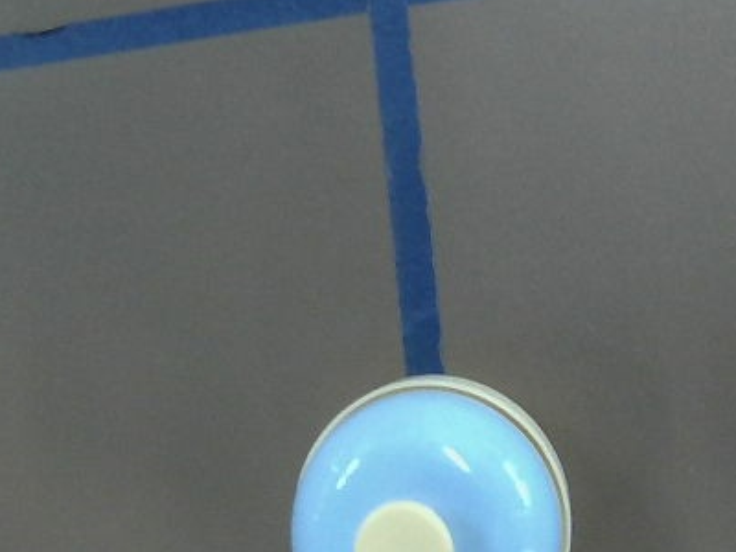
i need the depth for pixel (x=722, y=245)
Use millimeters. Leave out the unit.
197
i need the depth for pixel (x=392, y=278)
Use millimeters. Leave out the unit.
212
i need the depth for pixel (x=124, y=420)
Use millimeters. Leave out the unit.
225
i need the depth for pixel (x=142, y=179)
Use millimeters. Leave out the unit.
228
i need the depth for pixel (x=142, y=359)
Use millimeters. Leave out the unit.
225
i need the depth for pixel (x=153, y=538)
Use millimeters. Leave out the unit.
221
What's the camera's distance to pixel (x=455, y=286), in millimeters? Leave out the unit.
209
